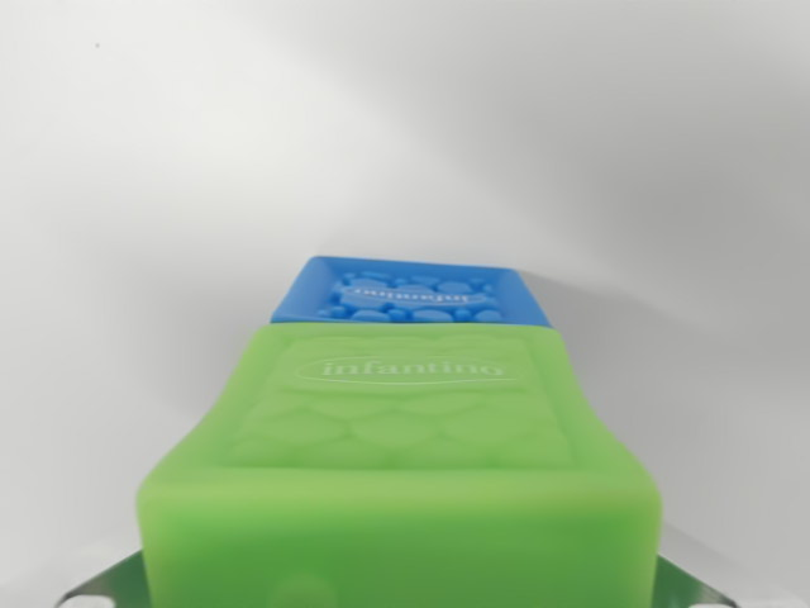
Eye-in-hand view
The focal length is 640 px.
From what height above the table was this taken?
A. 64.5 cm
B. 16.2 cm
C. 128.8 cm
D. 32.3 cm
B
